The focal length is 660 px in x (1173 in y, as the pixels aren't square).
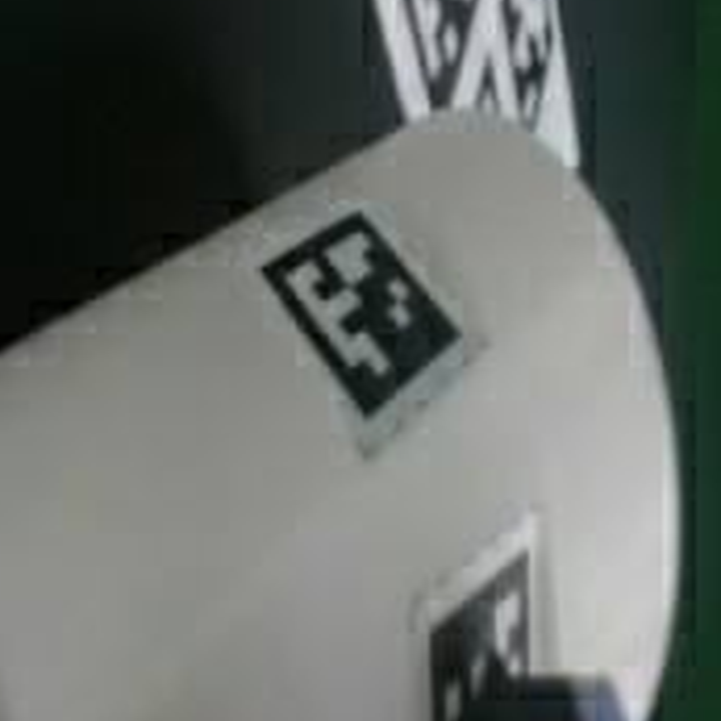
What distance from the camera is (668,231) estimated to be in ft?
2.029

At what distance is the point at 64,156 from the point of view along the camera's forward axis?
0.118 meters

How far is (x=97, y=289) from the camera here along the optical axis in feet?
0.406

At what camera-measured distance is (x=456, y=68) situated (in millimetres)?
246

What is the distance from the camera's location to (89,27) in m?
0.121

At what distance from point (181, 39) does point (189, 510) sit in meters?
0.081

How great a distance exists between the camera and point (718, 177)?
2.336 ft

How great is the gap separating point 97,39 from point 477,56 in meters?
0.170

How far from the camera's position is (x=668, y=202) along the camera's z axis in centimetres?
61.6

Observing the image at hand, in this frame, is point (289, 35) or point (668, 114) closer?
point (289, 35)

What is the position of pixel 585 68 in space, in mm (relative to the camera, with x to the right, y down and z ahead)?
(128, -93, 384)

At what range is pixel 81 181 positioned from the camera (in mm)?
121

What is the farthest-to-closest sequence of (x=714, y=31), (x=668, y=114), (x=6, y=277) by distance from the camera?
(x=714, y=31), (x=668, y=114), (x=6, y=277)

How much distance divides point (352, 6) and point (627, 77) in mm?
343

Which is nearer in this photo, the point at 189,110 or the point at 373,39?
the point at 189,110

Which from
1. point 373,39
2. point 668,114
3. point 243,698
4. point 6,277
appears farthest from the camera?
point 668,114

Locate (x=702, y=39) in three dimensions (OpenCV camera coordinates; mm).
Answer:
(357, -189, 710)

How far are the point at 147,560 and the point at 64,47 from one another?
69 mm

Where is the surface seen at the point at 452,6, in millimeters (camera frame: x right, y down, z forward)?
(33, -72, 242)

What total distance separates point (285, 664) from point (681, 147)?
2.243 ft

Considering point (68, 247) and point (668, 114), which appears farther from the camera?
point (668, 114)

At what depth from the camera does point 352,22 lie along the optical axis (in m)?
0.191
